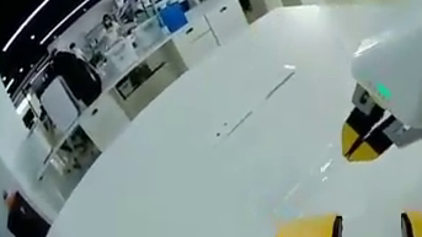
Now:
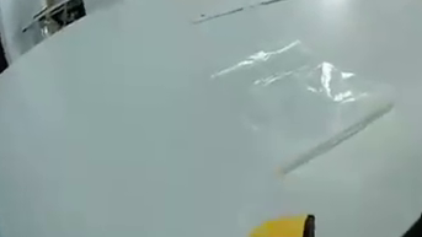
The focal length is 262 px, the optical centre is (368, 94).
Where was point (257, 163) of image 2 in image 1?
out of view
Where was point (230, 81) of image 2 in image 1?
[292, 214]
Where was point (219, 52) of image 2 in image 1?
[260, 180]
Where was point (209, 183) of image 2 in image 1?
out of view
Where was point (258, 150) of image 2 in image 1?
out of view
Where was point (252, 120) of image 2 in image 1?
out of view
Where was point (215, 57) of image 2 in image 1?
[260, 188]
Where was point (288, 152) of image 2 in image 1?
out of view
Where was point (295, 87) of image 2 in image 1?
[353, 199]
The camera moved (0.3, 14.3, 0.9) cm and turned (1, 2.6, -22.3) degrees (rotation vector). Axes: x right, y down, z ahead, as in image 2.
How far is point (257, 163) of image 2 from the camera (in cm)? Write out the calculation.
In image 1: out of view, so can't triangulate
Depth by eye ≈ 23.3 cm
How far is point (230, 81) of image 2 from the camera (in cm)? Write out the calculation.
In image 1: (292, 214)
Lens distortion: too large to triangulate
Depth by eye ≈ 32.9 cm
